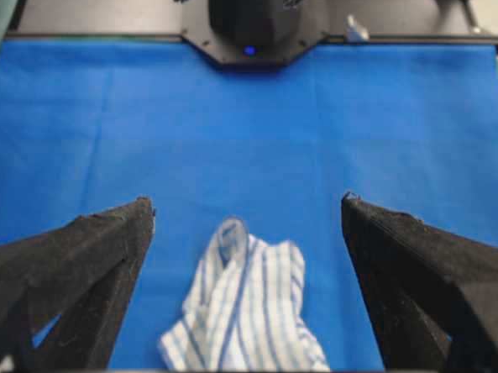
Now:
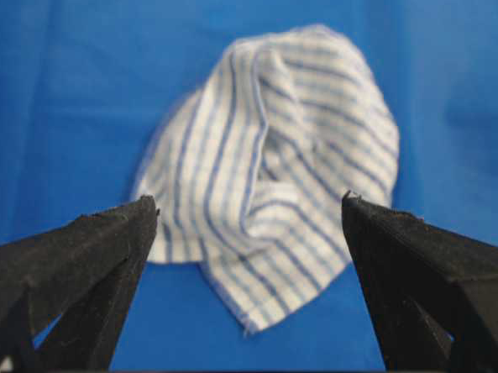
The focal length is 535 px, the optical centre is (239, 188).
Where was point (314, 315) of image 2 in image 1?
out of view
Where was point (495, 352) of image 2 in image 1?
on the gripper
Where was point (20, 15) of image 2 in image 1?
[59, 206]
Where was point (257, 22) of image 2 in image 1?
[243, 211]
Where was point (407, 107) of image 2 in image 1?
hidden
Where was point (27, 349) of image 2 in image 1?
on the gripper
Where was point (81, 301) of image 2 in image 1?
on the gripper
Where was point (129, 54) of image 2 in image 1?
hidden
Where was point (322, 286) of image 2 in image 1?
out of view
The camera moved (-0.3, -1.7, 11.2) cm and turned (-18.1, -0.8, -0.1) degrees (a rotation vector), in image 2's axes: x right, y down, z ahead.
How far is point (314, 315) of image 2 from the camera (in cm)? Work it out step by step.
Same point in image 1: out of view, so can't triangulate
Depth by eye ≈ 36.7 cm
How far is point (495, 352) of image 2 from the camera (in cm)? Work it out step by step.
Same point in image 1: it moves with the camera, so can't triangulate
Depth by eye ≈ 8.7 cm
